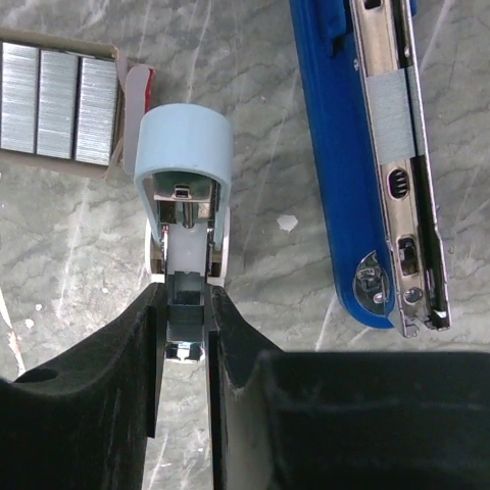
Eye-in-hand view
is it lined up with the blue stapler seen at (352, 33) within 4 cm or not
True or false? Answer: False.
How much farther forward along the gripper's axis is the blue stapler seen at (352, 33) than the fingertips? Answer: Close to 4.3 cm.
